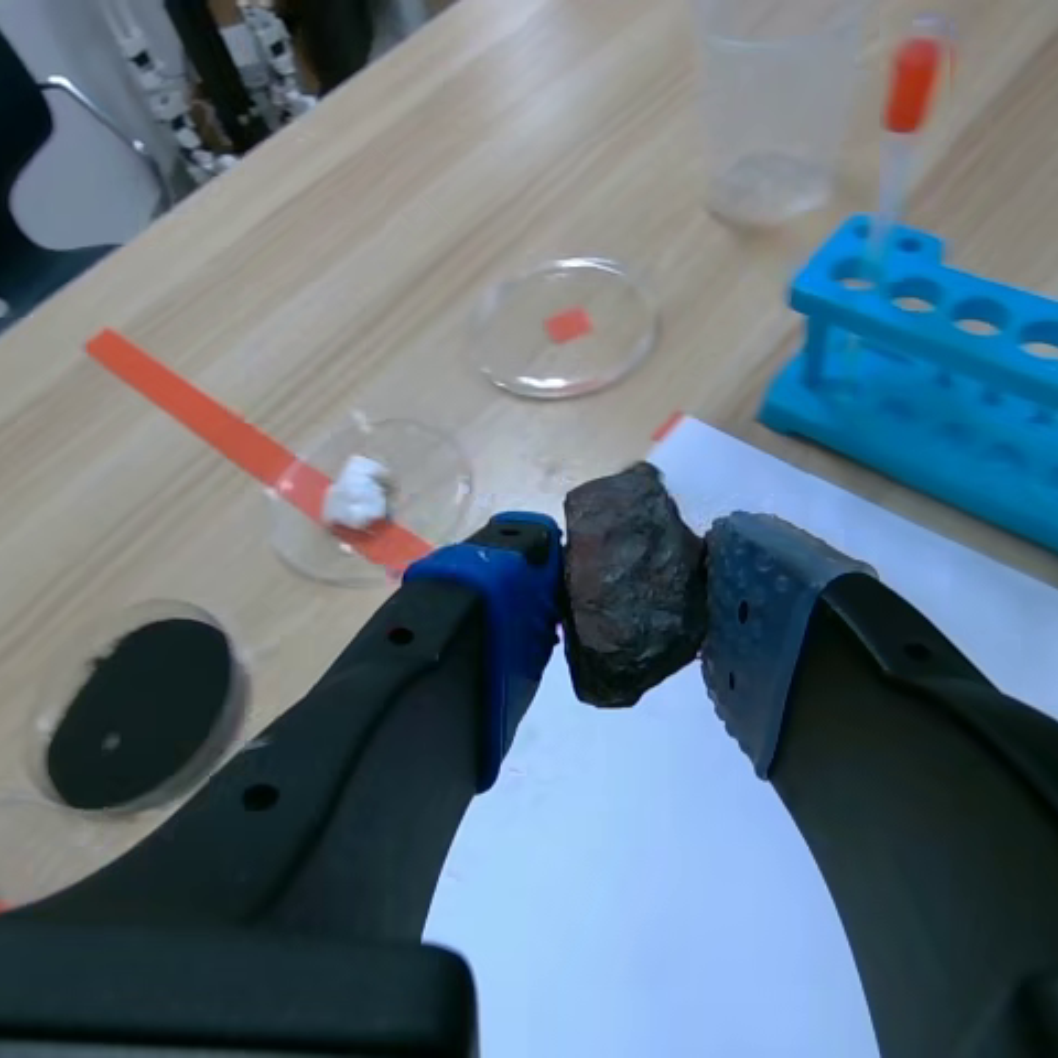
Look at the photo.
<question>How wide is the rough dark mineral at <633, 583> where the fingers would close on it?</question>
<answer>Around 2.3 centimeters</answer>
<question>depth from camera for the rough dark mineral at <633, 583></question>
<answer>Around 13.3 centimeters</answer>
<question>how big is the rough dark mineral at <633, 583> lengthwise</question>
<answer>Around 4.0 centimeters</answer>
